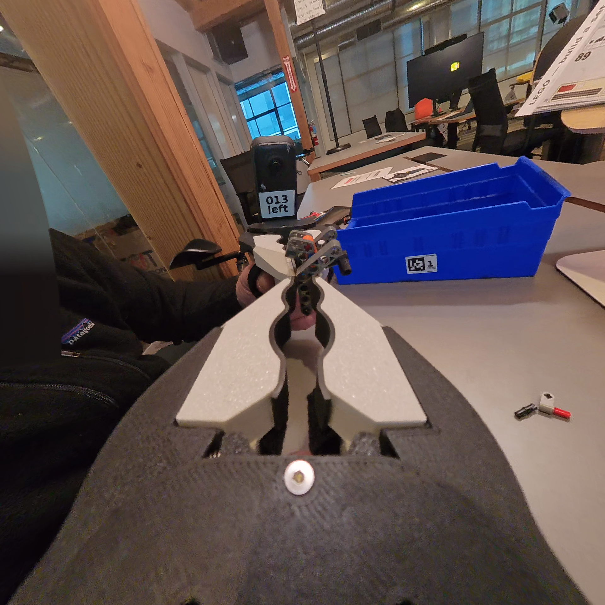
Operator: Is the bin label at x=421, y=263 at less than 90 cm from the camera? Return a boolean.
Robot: True
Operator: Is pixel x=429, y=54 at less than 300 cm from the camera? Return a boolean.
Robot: False
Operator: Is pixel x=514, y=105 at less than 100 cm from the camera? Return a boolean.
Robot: False
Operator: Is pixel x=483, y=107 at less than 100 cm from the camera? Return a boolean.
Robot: False
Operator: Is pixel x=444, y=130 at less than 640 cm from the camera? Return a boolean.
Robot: True
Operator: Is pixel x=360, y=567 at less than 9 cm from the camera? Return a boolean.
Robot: True
